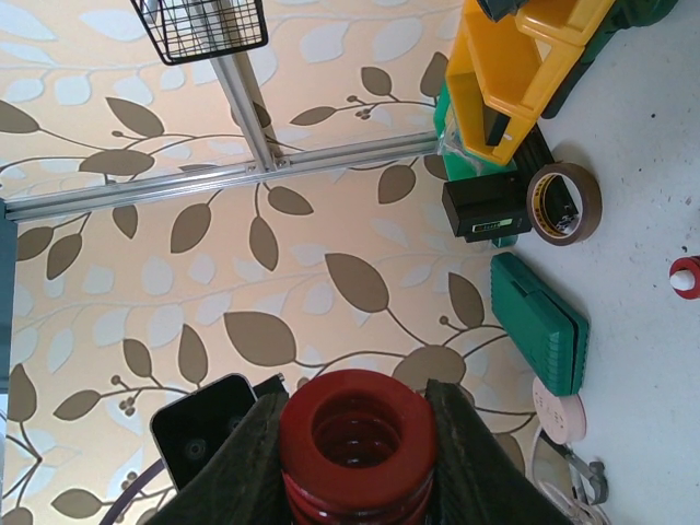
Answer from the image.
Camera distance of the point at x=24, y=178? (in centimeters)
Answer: About 77.1 cm
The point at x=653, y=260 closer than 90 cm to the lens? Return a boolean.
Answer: True
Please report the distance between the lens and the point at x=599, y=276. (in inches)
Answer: About 19.6 in
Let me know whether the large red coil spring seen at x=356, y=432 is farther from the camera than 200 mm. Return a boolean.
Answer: False
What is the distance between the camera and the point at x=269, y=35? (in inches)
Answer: About 22.2 in
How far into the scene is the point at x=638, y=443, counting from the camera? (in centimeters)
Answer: About 48.1 cm
